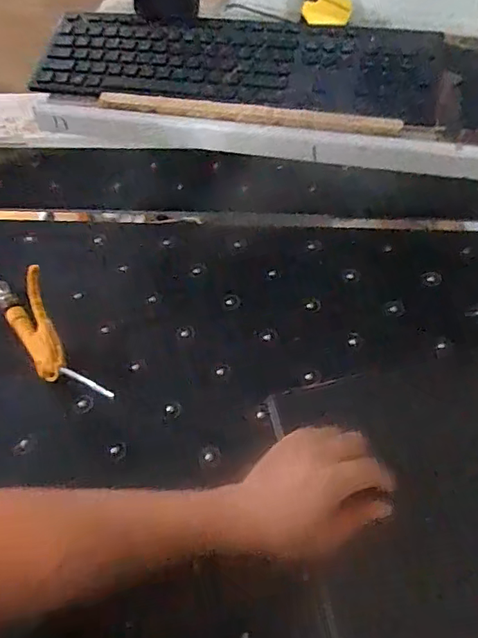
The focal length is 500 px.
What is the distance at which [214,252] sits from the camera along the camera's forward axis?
27.22 inches

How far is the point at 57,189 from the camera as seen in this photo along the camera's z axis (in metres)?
0.812

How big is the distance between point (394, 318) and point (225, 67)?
35.0cm

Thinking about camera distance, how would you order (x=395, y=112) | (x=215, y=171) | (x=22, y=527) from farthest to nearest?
(x=215, y=171) → (x=395, y=112) → (x=22, y=527)

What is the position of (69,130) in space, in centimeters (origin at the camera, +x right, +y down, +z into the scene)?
(-20.4, -22.6, 59.7)

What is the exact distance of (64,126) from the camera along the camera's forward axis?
0.593 metres

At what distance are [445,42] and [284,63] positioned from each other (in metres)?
0.177

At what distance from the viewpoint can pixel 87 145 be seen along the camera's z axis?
2.208ft

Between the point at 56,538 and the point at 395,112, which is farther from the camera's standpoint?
the point at 395,112

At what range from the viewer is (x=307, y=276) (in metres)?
0.642

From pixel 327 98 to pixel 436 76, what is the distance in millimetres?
116

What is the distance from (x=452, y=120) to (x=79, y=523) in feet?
1.667

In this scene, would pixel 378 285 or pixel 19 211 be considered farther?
pixel 19 211

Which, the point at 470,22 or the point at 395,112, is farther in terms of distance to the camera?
the point at 470,22

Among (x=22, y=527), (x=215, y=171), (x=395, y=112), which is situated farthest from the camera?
(x=215, y=171)

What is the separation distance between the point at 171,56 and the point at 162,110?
0.263 ft

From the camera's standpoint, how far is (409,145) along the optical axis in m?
0.486

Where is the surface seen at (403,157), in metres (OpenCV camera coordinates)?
(0.162, -0.159, 0.490)

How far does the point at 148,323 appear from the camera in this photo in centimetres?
63.3

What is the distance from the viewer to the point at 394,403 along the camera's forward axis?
24.83 inches

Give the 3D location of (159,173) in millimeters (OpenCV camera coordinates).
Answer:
(-124, -227, 777)

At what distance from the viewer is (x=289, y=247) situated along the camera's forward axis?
67.6cm

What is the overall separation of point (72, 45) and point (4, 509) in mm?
546
